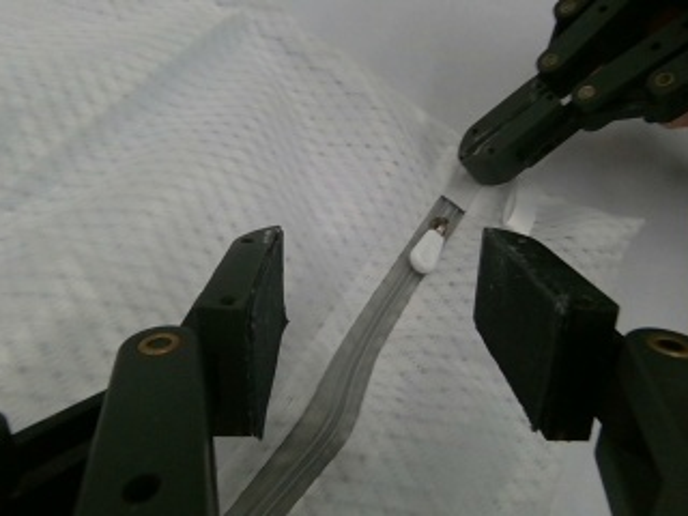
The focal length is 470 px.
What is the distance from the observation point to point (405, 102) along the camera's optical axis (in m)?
0.214

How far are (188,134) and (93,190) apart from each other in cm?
4.0

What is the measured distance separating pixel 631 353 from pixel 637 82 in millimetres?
122

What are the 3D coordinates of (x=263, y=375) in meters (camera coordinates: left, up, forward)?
(0.015, -0.021, 0.084)

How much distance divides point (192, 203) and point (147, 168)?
0.80 inches

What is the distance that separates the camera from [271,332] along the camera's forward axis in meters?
0.093

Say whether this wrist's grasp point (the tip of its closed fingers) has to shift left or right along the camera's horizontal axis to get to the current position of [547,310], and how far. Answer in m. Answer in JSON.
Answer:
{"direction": "right", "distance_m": 0.026}

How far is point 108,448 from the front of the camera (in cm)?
5.1

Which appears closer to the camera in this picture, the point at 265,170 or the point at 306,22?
the point at 265,170

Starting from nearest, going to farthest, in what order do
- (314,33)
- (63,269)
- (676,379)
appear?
(676,379) < (63,269) < (314,33)

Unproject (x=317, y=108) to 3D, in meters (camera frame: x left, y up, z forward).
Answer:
(0.011, 0.064, 0.198)

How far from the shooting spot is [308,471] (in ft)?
0.445

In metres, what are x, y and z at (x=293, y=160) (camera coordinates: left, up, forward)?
(0.020, 0.038, 0.182)

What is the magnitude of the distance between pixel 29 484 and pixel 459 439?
0.127m

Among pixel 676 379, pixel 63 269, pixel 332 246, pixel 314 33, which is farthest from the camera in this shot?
pixel 314 33

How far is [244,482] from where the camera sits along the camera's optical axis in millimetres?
130

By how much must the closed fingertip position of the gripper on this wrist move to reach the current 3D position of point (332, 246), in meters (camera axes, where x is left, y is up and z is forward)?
(0.012, 0.011, 0.058)

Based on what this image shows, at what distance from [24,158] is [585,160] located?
244 mm

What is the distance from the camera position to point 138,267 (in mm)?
147

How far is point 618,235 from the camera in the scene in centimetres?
17.8

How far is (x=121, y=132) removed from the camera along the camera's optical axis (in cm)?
16.5

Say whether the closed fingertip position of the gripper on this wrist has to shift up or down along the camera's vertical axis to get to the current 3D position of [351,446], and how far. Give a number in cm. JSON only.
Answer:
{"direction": "down", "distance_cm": 5.1}

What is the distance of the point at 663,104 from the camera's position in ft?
0.496

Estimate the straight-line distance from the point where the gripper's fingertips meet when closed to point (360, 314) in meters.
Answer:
0.051

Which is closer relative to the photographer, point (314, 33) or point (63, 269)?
point (63, 269)

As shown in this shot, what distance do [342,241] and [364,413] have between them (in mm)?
61

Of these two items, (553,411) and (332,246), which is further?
(332,246)
